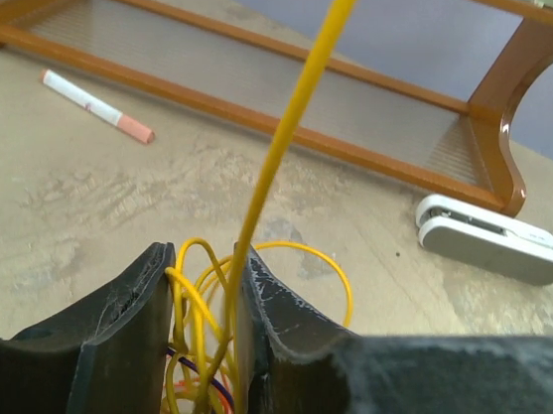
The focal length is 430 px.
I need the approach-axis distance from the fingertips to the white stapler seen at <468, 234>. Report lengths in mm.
94
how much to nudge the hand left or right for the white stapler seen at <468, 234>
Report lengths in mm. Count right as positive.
+182
